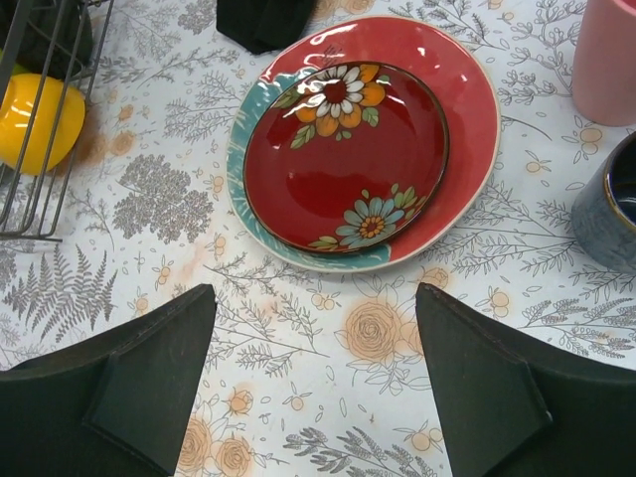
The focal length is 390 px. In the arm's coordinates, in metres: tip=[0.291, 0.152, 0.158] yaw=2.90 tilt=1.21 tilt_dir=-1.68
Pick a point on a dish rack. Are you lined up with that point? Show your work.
Dish rack: at (34, 208)
Where the gripper would land if it went straight down: (384, 327)
Gap right in the picture ≈ -0.340 m
Gap up in the picture ≈ 0.124 m
Picture right, in the arm's axes = (cos(yaw), sin(yaw)) = (cos(2.90), sin(2.90)) = (-0.971, 0.239)
Picture up, in the arm's axes = (-sin(yaw), cos(yaw)) = (-0.239, -0.971)
Move = gap right × picture right + gap up × picture up = -0.340 × (-0.971, 0.239) + 0.124 × (-0.239, -0.971) = (0.301, -0.202) m
Goal = tip + move = (0.291, 0.152) + (0.301, -0.202) = (0.592, -0.050) m
Distance to move = √(0.301² + (-0.202)²) = 0.362 m
Lined up (within 0.02 m)? 0.362 ≥ 0.02, so no
